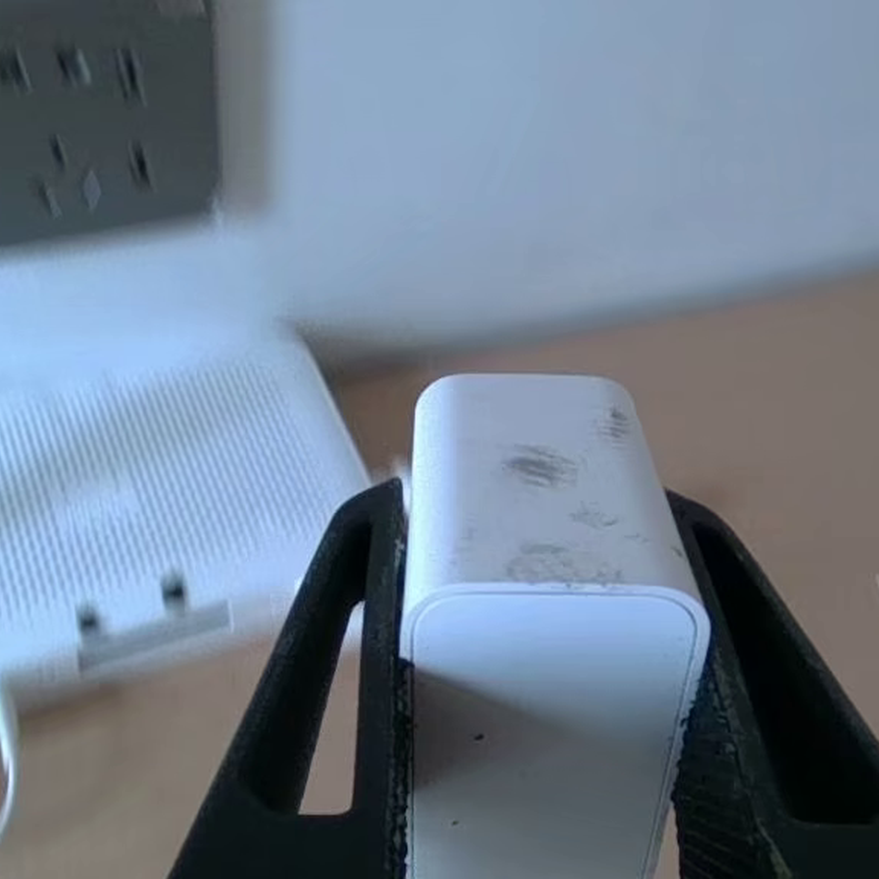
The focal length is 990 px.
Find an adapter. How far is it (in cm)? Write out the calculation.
Position in the image: (553, 673)
Opposite edges: (411, 667), (704, 667)
Size in the image = 704 − 411 = 293 px
Real size ≈ 3.0 cm
Distance from the camera = focal length × real size / size in the image = 990 × 3.0 / 293 = 10.1 cm
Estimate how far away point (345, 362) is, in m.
0.485
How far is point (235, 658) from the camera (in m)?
0.392
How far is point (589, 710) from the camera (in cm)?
10.6
